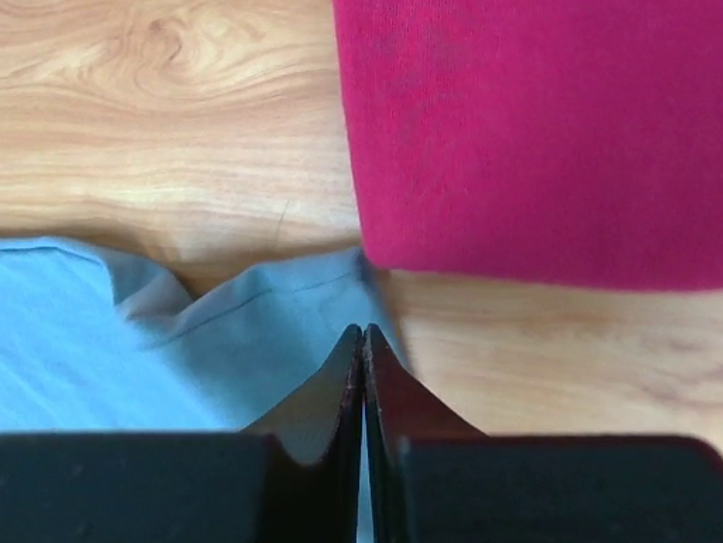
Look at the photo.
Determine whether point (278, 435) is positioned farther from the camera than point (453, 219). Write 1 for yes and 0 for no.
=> 0
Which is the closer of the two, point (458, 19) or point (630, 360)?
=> point (458, 19)
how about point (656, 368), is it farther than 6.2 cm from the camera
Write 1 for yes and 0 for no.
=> 1
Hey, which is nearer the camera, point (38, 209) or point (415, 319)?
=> point (415, 319)
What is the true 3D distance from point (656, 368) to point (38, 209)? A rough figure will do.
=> 21 cm
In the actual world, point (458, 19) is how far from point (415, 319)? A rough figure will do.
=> 8 cm
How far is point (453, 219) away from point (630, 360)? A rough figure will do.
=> 6 cm
